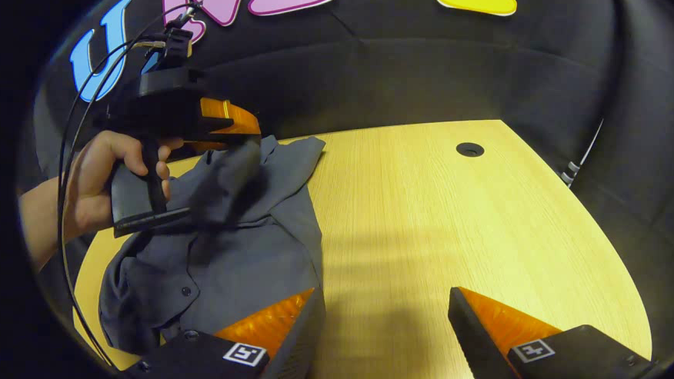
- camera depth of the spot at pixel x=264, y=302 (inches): 9.7
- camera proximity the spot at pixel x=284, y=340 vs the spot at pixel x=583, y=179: spot at pixel x=284, y=340
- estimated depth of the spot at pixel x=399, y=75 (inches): 16.7
